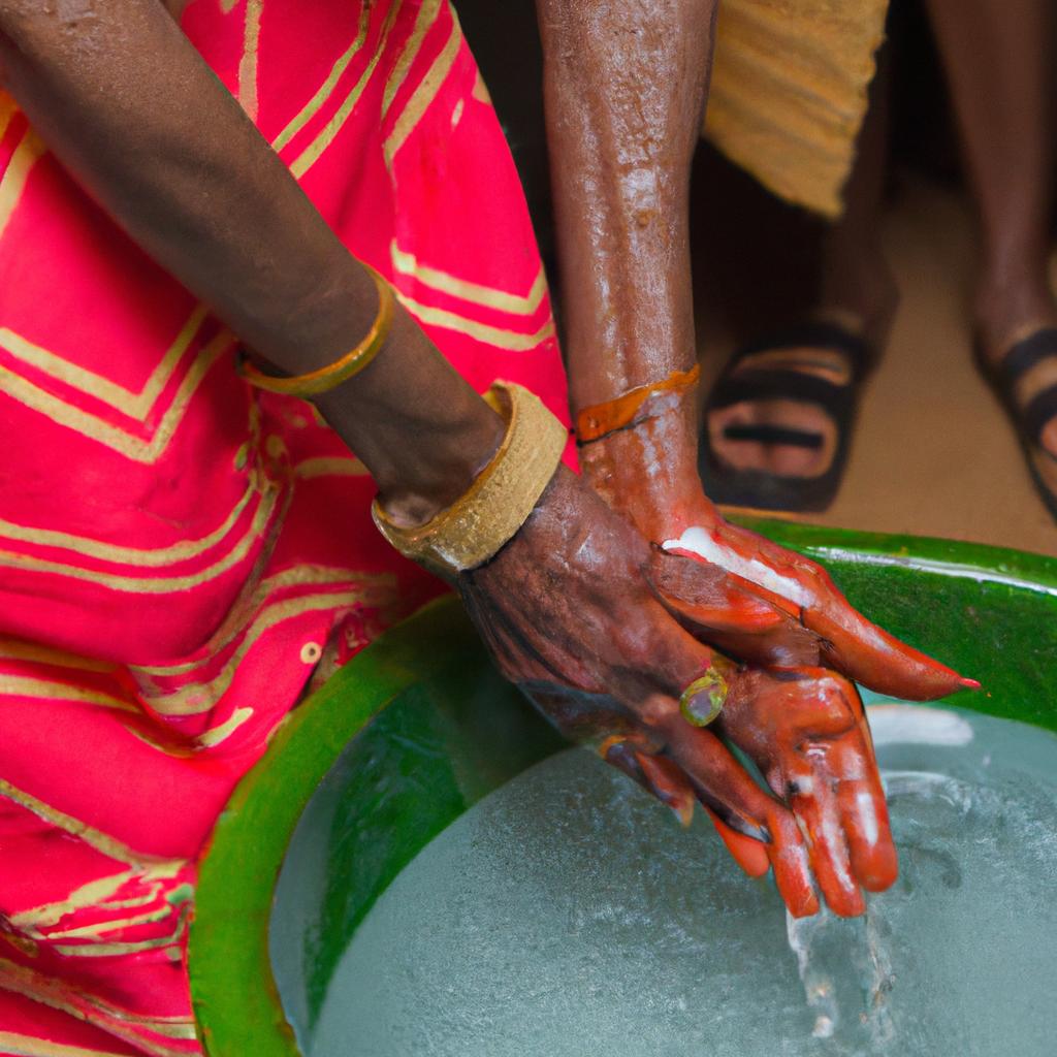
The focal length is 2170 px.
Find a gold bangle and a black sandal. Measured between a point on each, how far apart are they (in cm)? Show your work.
Gold bangle: at (489, 489), depth ≈ 74.0 cm
Black sandal: at (794, 390), depth ≈ 138.9 cm
Offset in the image plane ≈ 19.8 cm
Depth offset = 138.9 - 74.0 = 64.9 cm
Distance = √(offset in the image plane² + depth offset²) = √(19.8² + 64.9²) = 67.9 cm
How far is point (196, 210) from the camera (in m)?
0.677
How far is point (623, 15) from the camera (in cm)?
84.9
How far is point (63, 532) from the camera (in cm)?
70.9
